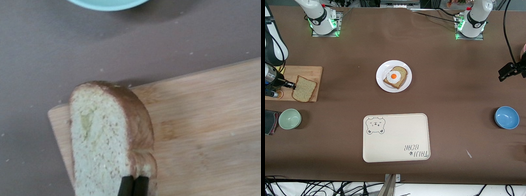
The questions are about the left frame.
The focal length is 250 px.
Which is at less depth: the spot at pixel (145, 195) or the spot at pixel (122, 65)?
The spot at pixel (145, 195), by the look of it.

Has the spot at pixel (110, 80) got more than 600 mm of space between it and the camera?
no

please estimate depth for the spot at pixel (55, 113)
Its depth is about 250 mm.

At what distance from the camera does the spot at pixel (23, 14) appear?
Depth: 250 mm.

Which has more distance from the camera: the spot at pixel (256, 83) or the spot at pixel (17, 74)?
The spot at pixel (17, 74) lies farther out.

